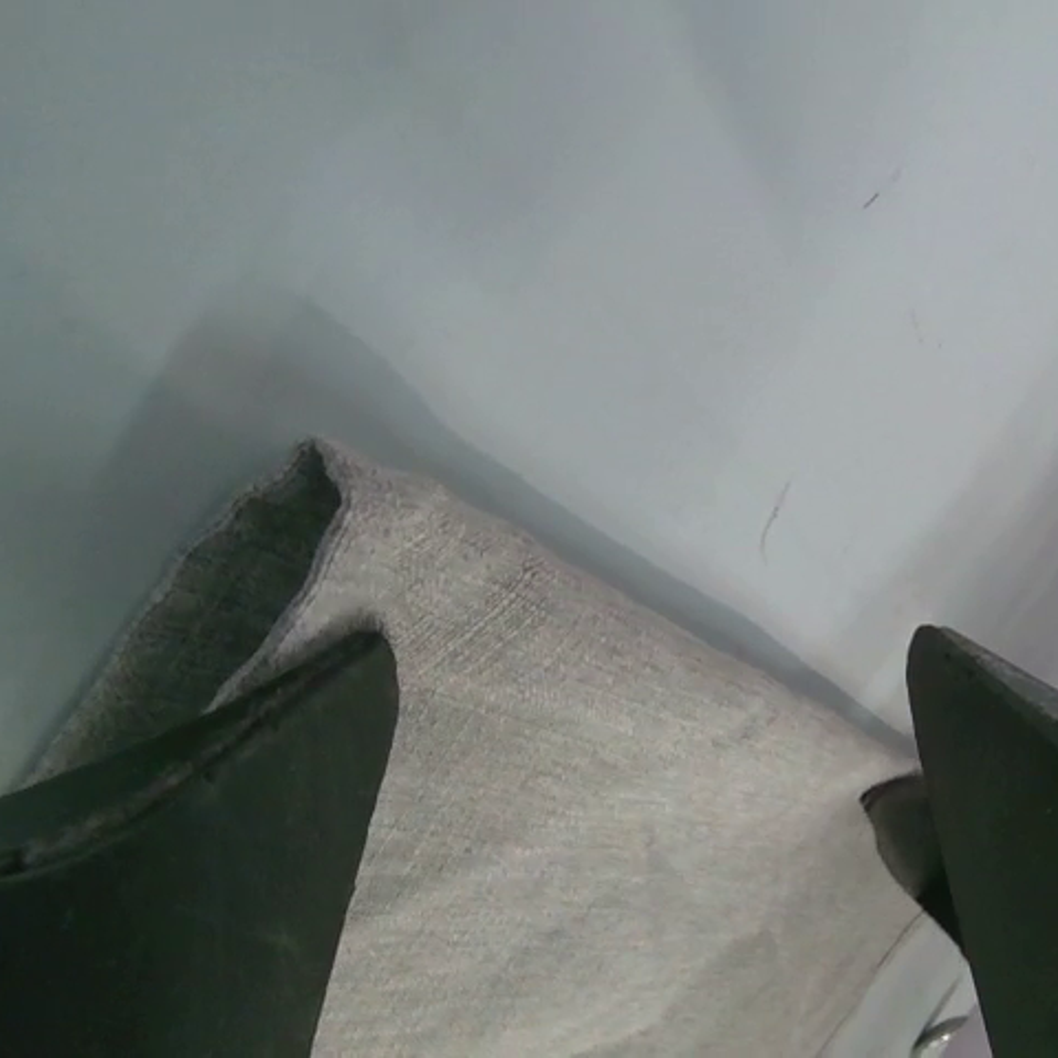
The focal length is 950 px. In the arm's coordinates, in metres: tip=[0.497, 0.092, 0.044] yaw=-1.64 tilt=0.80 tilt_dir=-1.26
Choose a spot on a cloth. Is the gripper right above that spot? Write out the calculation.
Cloth: at (631, 898)
Spot straight below the gripper: (539, 578)
Offset right in the image ≈ 0.026 m
Offset up in the image ≈ -0.128 m
Image right, in the arm's axes = (cos(yaw), sin(yaw)) = (cos(-1.64), sin(-1.64)) = (-0.069, -0.998)
Image up, in the arm's axes = (-sin(yaw), cos(yaw)) = (0.998, -0.069)
Move = offset right × image right + offset up × image up = 0.026 × (-0.069, -0.998) + (-0.128) × (0.998, -0.069) = (-0.130, -0.017) m
Target = tip + move = (0.497, 0.092) + (-0.130, -0.017) = (0.367, 0.075) m
Length of the move = √((-0.130)² + (-0.017)²) = 0.131 m
Lined up (within 0.02 m)? 0.131 ≥ 0.02, so no
